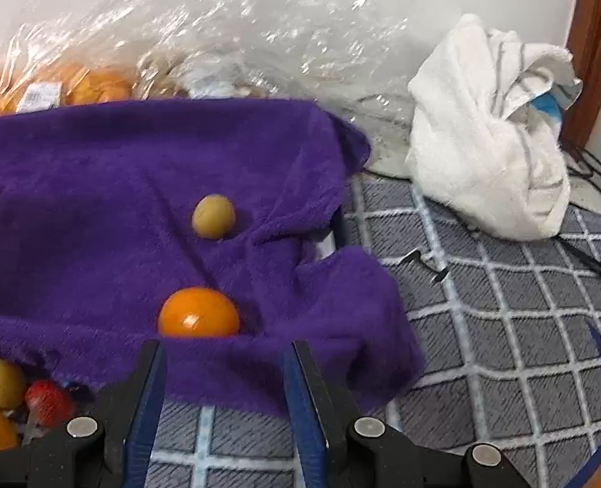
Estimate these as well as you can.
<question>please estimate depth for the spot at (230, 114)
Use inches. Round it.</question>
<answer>11in</answer>
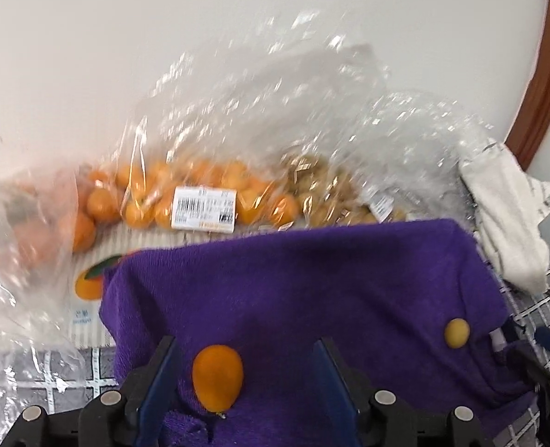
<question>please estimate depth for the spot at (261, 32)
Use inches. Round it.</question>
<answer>10in</answer>
